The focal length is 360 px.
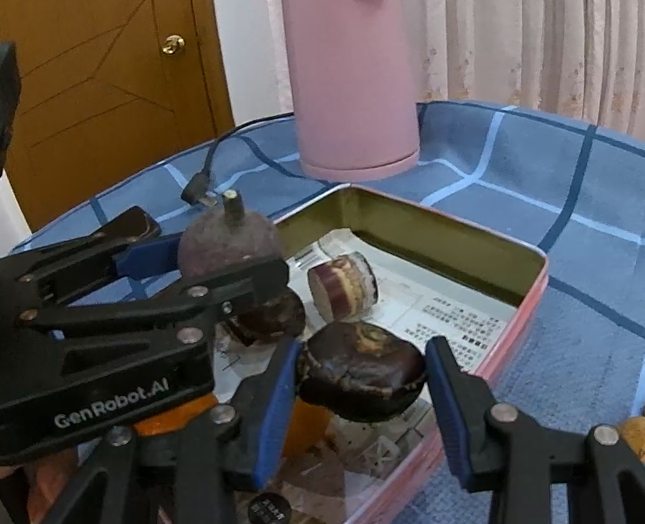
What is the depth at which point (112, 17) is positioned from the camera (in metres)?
0.698

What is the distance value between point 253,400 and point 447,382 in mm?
52

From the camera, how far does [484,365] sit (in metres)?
0.114

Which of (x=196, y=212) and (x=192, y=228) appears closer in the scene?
(x=192, y=228)

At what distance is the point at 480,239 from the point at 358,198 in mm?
94

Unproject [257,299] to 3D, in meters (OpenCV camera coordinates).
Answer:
(-0.026, 0.015, 0.142)

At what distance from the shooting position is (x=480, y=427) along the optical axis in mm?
69

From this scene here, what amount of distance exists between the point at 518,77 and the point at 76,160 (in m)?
1.460

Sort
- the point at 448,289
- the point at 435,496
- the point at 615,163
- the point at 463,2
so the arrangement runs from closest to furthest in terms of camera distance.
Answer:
the point at 435,496 → the point at 448,289 → the point at 615,163 → the point at 463,2

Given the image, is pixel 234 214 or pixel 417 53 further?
pixel 417 53

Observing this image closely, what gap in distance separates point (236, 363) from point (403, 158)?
269 mm

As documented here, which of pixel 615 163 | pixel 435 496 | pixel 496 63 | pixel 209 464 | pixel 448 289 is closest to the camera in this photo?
pixel 209 464

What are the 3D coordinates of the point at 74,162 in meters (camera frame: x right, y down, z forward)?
(-0.782, -0.300, 0.870)

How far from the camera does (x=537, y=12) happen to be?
816 mm

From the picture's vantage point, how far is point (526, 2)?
796 mm

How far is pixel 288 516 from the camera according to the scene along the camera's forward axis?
119 millimetres

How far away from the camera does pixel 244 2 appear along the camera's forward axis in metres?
0.771

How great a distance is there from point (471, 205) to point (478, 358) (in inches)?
6.45

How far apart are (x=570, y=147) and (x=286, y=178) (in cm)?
30.4

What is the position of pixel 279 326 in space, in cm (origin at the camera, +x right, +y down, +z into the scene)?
(-2.3, 3.4, 18.5)

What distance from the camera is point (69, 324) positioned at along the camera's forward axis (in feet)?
0.287

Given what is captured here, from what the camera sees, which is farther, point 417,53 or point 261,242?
point 417,53

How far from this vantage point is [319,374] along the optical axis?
0.344 feet
